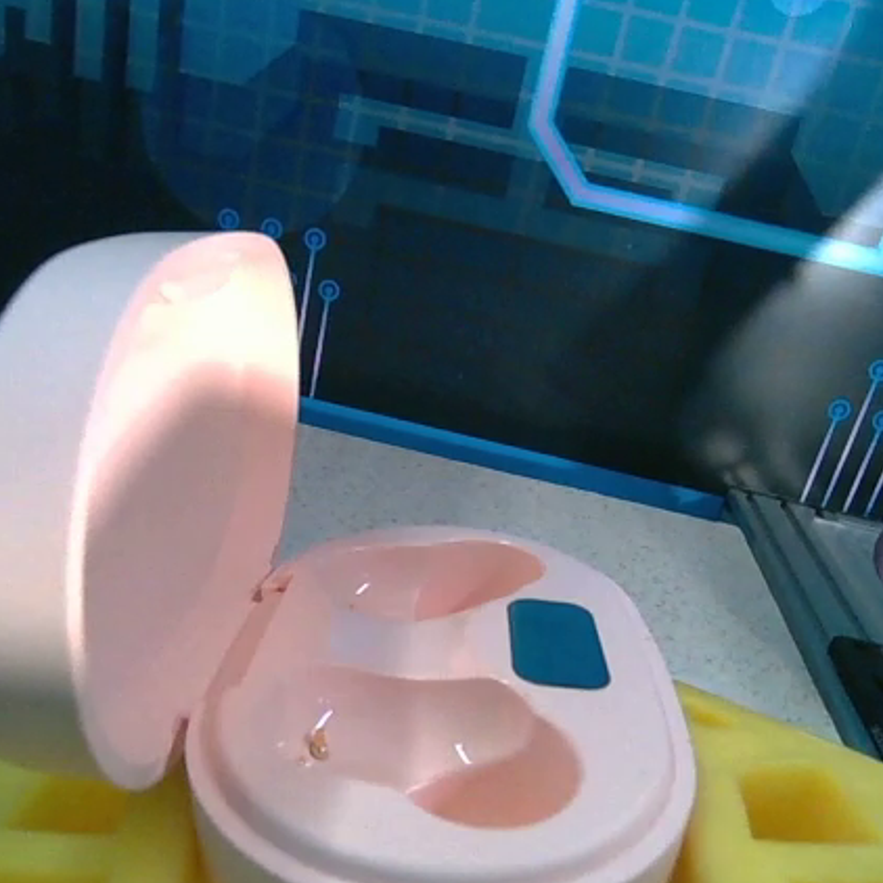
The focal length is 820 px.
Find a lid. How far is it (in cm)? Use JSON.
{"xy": [111, 649], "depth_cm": 5.3}
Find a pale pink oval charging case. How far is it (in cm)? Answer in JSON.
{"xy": [423, 722], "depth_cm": 6.2}
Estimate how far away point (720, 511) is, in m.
0.69
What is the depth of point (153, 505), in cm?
6.3
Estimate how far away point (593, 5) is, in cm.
57.8
